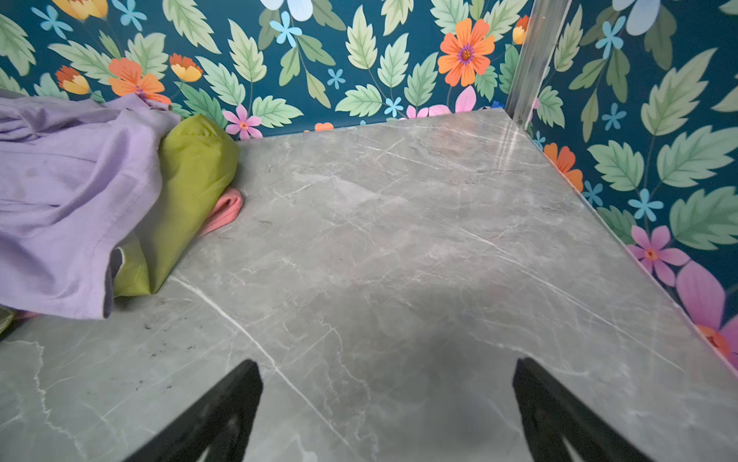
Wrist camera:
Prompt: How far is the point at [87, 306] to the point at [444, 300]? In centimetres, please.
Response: Roughly 29.3 cm.

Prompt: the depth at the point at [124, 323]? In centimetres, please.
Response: Roughly 22.9 cm.

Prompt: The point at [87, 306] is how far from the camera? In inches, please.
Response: Roughly 8.2 in.

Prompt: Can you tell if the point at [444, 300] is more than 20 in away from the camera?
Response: No.

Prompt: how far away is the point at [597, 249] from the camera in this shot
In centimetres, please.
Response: Roughly 25.0 cm.

